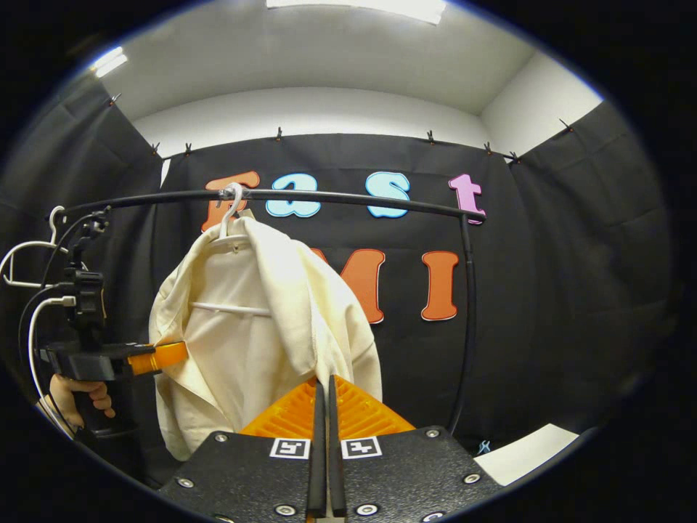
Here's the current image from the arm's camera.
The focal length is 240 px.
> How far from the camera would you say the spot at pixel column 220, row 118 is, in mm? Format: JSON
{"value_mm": 1184}
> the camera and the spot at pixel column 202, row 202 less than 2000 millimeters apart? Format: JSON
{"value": true}
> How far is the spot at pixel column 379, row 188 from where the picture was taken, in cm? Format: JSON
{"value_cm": 104}
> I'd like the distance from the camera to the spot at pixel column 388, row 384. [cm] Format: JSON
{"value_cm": 82}
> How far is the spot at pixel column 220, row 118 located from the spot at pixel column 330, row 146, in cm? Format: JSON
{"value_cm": 95}
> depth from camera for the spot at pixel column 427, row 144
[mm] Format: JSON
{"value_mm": 1126}
